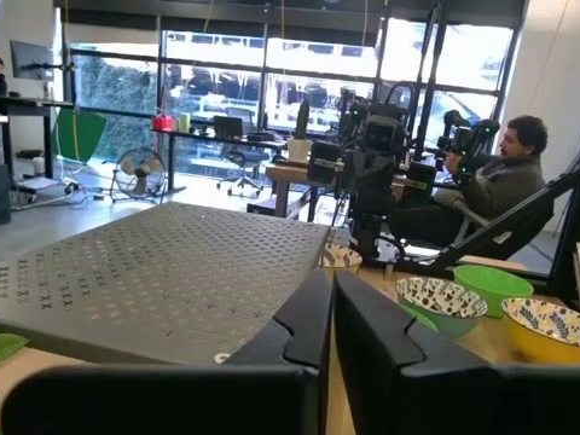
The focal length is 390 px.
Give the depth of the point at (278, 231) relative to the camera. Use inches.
Approximately 17.8 in

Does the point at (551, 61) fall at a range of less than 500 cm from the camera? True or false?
True

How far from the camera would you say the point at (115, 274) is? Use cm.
Approximately 29.1 cm

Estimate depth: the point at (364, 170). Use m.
Approximately 0.572 m

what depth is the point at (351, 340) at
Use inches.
Approximately 3.3 in

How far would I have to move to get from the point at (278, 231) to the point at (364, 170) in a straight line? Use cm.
Approximately 19.1 cm

